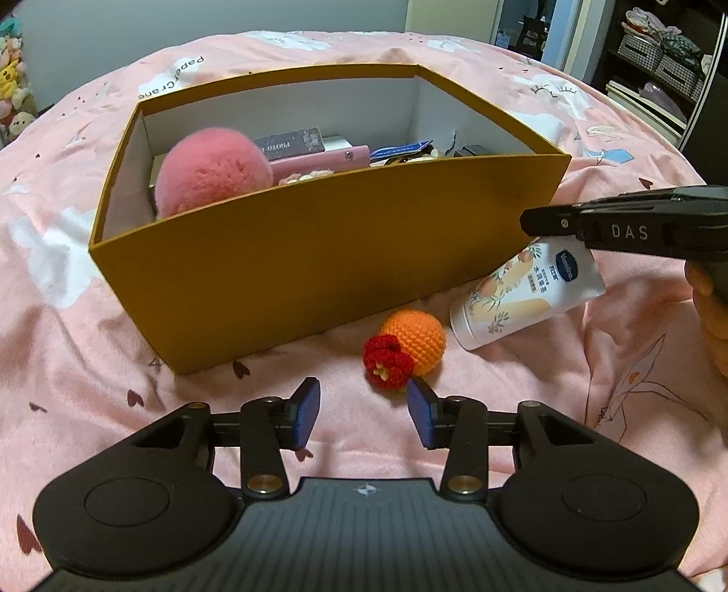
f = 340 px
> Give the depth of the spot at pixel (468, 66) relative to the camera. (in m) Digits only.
0.356
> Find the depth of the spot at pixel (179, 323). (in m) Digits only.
0.159
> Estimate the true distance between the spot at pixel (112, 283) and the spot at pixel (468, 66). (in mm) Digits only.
460
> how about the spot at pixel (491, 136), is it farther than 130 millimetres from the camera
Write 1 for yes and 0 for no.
1
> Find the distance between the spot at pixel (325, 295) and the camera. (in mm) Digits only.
198
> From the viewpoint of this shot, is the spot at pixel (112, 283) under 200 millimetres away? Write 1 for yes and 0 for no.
1
